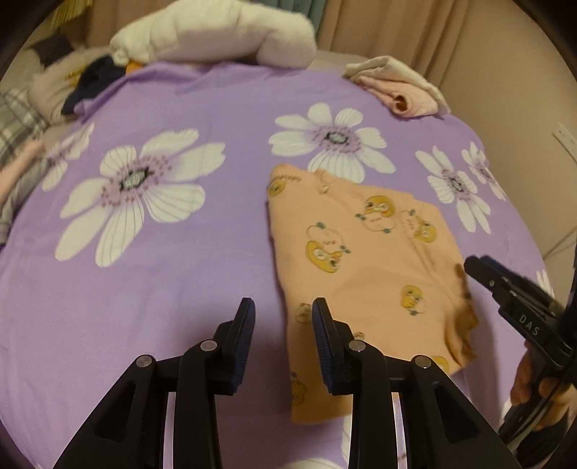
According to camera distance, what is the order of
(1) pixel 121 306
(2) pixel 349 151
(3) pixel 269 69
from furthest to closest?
(3) pixel 269 69, (2) pixel 349 151, (1) pixel 121 306

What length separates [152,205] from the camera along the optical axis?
8.61 inches

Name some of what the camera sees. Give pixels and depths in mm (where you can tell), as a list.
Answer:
- socket strip [564, 139]
- purple flowered sheet [180, 260]: 188 mm
- white fluffy blanket [213, 32]

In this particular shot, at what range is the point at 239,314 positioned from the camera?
0.10 meters

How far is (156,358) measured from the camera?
5.34 inches

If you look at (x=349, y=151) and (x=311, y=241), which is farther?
(x=349, y=151)

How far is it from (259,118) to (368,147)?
8.33 inches

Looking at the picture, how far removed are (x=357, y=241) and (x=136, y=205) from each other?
0.820 feet

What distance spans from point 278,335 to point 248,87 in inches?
19.27

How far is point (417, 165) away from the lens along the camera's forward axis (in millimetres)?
375

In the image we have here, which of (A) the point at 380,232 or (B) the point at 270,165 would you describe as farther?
(B) the point at 270,165

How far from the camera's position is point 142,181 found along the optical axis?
0.24m

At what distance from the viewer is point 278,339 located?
16.2 centimetres

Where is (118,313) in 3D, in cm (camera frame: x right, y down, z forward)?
(-14.7, 5.7, 14.7)

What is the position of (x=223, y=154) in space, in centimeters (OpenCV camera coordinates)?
(-9.1, -13.2, 28.8)

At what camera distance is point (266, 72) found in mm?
395

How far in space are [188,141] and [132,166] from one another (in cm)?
9.7

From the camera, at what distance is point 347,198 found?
0.23 metres
